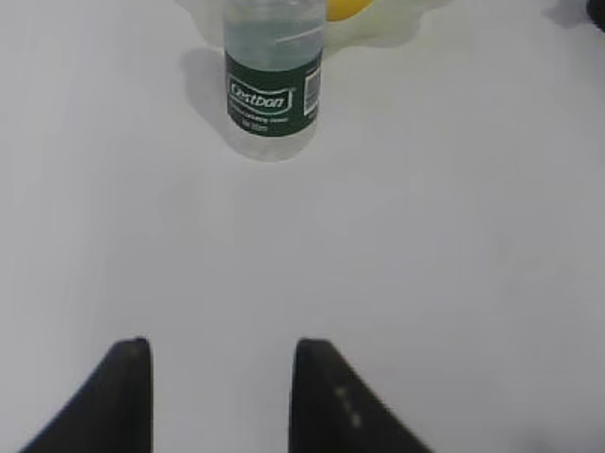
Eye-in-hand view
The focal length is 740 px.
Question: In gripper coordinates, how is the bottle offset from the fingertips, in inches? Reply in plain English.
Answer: Approximately 1.3 inches right, 0.9 inches up and 12.0 inches forward.

